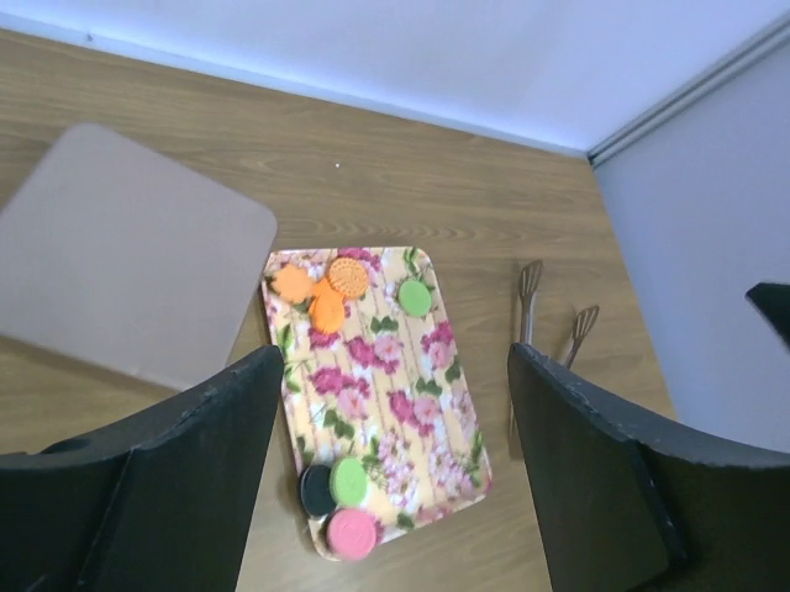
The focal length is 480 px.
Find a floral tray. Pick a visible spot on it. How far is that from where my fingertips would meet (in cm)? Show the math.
Where the fingertips would meet: at (393, 357), depth ≈ 14.9 cm
Floral tray: at (374, 391), depth ≈ 50.8 cm
Ahead = object depth - fingertip depth = 50.8 - 14.9 = 35.9 cm
Right of the fingertips ≈ -2.4 cm
Down from the fingertips ≈ 7.9 cm
Straight-line distance = sqrt(ahead^2 + right^2 + down^2) = sqrt(35.9^2 + (-2.4)^2 + 7.9^2) = 36.8 cm
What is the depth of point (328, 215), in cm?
55.7
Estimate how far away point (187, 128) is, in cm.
50.0
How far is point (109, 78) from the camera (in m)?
0.475
